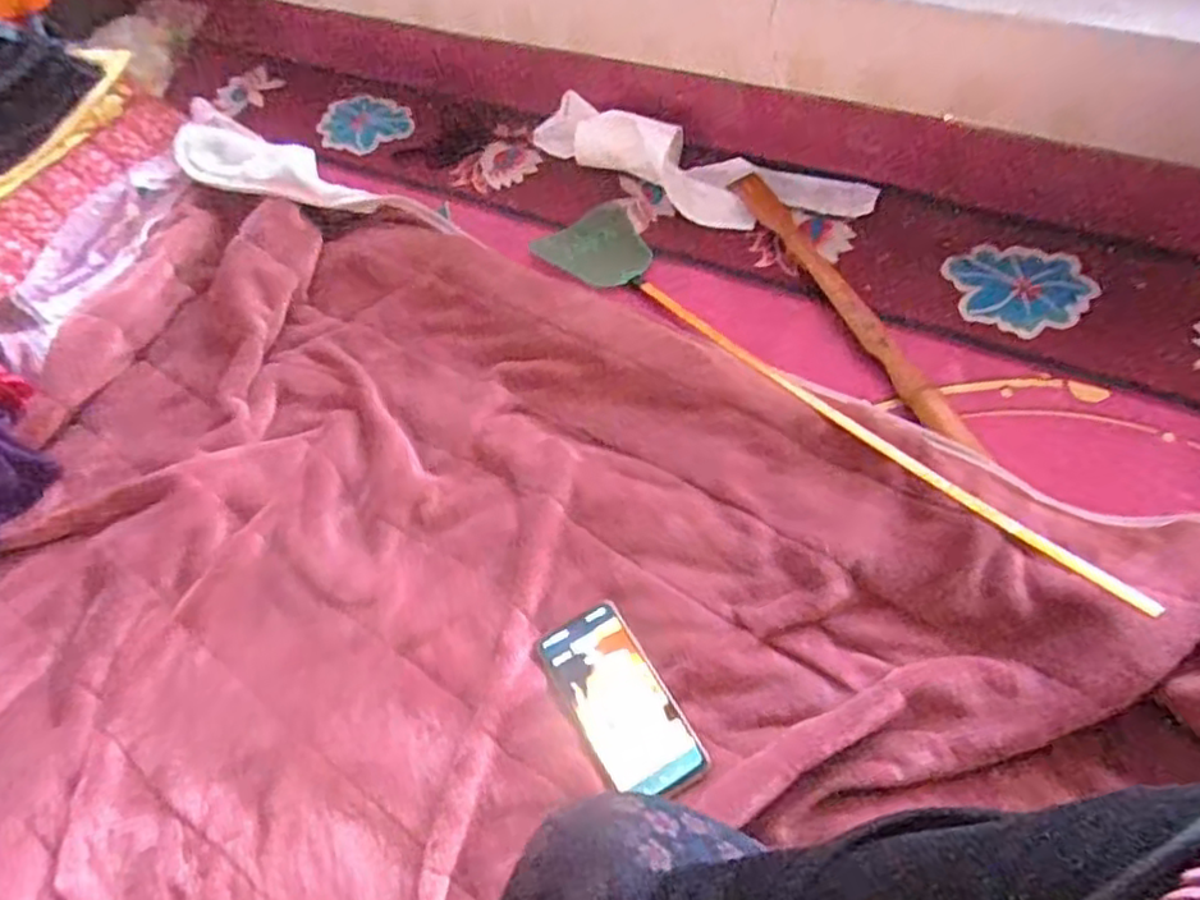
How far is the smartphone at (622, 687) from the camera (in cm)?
66.0
